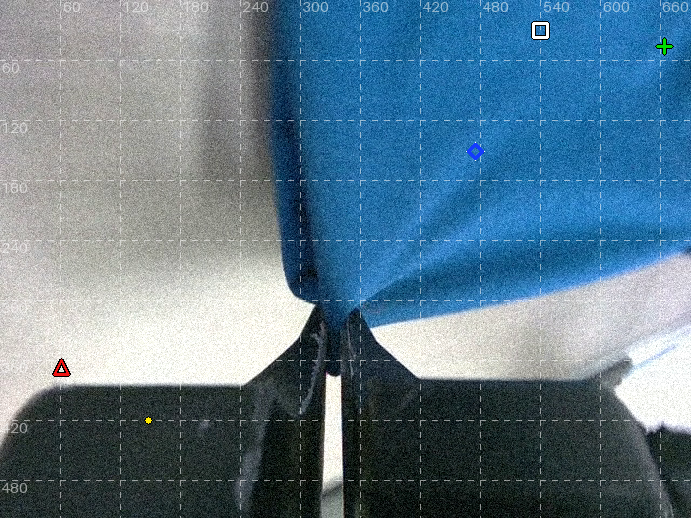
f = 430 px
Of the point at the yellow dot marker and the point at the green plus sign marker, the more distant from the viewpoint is the point at the green plus sign marker.
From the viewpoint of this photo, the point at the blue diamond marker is 17.3 cm away.
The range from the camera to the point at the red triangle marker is 14.9 cm.
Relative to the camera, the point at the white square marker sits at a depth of 17.2 cm.
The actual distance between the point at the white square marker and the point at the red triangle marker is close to 22.5 cm.
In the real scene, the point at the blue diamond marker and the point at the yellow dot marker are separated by 16.7 cm, point to point.
